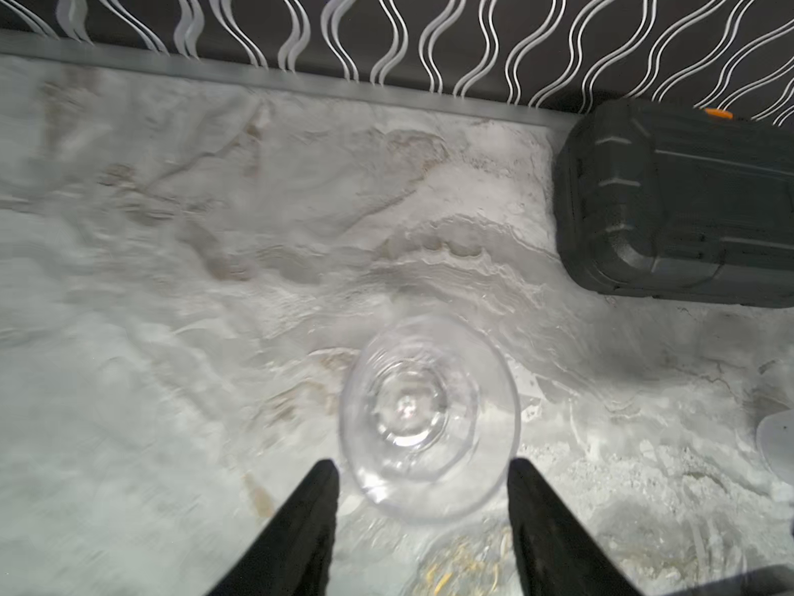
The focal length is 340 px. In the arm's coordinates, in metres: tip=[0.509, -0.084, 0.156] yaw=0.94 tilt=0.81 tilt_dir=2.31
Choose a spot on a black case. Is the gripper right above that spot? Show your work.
Black case: at (704, 207)
Where the gripper would land: (382, 437)
Gap right in the image ≈ 0.218 m
Gap up in the image ≈ 0.143 m
Image right, in the arm's axes = (cos(yaw), sin(yaw)) = (cos(0.94), sin(0.94)) = (0.590, 0.808)
Image up, in the arm's axes = (-sin(yaw), cos(yaw)) = (-0.808, 0.590)
Move = gap right · image right + gap up · image up = 0.218 · (0.590, 0.808) + 0.143 · (-0.808, 0.590) = (0.013, 0.261) m
Target = tip + move = (0.509, -0.084) + (0.013, 0.261) = (0.522, 0.177) m
Distance to move = √(0.013² + 0.261²) = 0.261 m
Lined up (within 0.02 m)? 0.261 ≥ 0.02, so no
